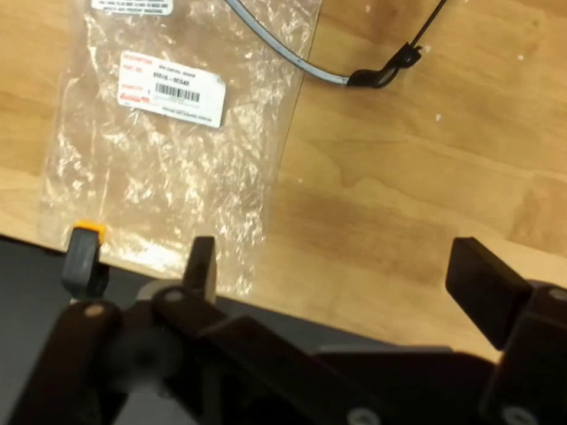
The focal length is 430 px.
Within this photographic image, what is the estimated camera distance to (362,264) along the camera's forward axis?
474 mm

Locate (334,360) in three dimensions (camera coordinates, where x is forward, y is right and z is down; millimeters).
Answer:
(91, 10, 31)

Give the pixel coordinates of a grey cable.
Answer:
[293,59]

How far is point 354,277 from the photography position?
47.5cm

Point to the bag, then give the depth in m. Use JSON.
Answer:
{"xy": [174, 159], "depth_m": 0.450}

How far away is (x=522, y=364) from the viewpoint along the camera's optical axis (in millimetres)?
85

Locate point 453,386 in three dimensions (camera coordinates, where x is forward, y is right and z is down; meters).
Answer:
(0.087, 0.033, 0.034)

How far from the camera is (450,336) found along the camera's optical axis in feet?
1.605

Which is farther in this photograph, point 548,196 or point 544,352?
point 548,196

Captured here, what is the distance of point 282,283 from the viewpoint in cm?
47.3

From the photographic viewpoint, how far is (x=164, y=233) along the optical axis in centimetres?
45.9

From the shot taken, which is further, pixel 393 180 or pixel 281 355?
pixel 393 180

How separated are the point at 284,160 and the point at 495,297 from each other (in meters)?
0.337

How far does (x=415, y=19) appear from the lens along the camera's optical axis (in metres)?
0.442

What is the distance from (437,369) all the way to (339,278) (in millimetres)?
386

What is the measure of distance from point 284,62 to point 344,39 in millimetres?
63

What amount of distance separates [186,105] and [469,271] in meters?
0.359

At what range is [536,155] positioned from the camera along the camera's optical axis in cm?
46.7

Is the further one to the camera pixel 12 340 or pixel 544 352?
pixel 12 340
